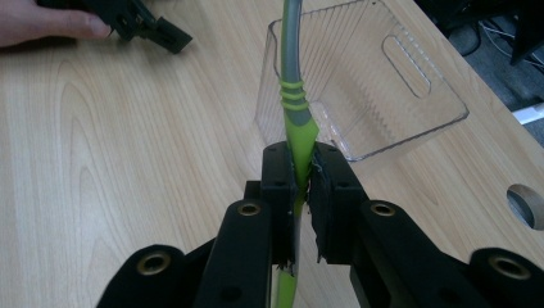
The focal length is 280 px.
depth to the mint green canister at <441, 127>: Can't see any mint green canister
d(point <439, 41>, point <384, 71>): 256 millimeters
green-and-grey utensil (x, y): <297, 108>
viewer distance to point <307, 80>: 265 millimeters
